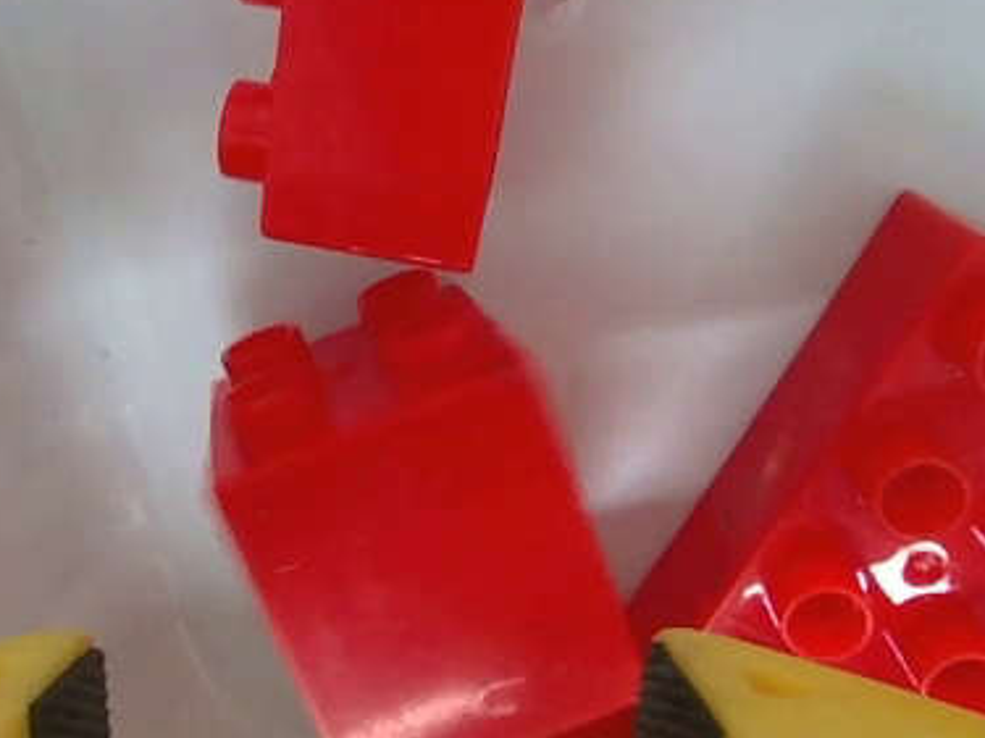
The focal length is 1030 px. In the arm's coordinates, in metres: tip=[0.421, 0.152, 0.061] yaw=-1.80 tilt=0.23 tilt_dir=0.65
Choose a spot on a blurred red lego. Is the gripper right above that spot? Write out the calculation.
Blurred red lego: pixel (411, 563)
Where the gripper would land: (385, 628)
Gap right in the image ~ 0.003 m
Gap up in the image ~ 0.007 m
Image right, in the arm's axes = (cos(yaw), sin(yaw)) = (cos(-1.80), sin(-1.80)) = (-0.227, -0.974)
Image up, in the arm's axes = (-sin(yaw), cos(yaw)) = (0.974, -0.227)
Move = gap right * image right + gap up * image up = 0.003 * (-0.227, -0.974) + 0.007 * (0.974, -0.227) = (0.006, -0.005) m
Goal = tip + move = (0.421, 0.152) + (0.006, -0.005) = (0.427, 0.147) m
Distance to move = sqrt(0.006**2 + (-0.005)**2) = 0.008 m
Lined up (within 0.02 m)? 0.008 < 0.02, so yes
